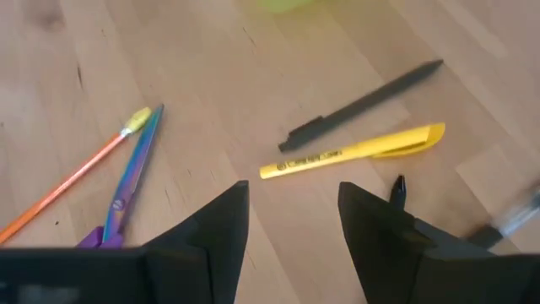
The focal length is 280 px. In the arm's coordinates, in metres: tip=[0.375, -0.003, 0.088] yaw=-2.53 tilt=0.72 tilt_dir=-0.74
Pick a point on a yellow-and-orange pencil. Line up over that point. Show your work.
Yellow-and-orange pencil: at (136, 122)
Going straight down, the gripper lands at: (308, 220)
Offset right in the picture ≈ -0.145 m
Offset up in the picture ≈ 0.083 m
Picture right, in the arm's axes = (cos(yaw), sin(yaw)) = (cos(-2.53), sin(-2.53)) = (-0.819, -0.574)
Picture up, in the arm's axes = (-sin(yaw), cos(yaw)) = (0.574, -0.819)
Move = offset right · picture right + offset up · picture up = -0.145 · (-0.819, -0.574) + 0.083 · (0.574, -0.819) = (0.166, 0.015) m
Goal = tip + move = (0.375, -0.003) + (0.166, 0.015) = (0.541, 0.012) m
Length of the move = √(0.166² + 0.015²) = 0.167 m
Already lined up (within 0.02 m)? 0.167 ≥ 0.02, so no
